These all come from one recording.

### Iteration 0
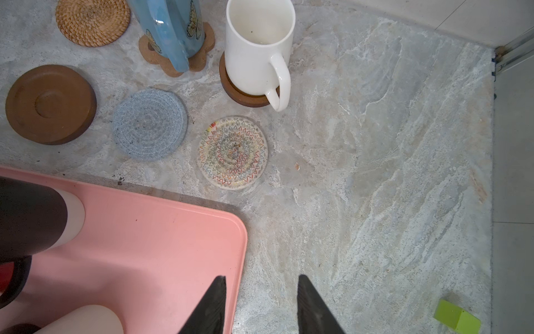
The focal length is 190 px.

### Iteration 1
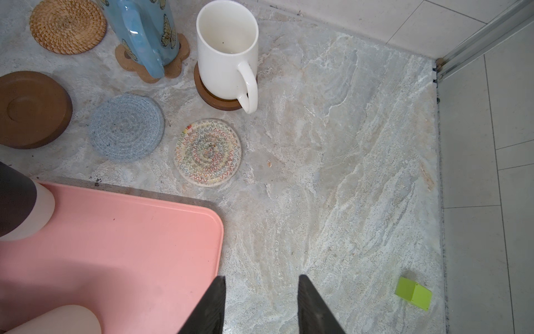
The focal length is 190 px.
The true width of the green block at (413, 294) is 0.031 m.
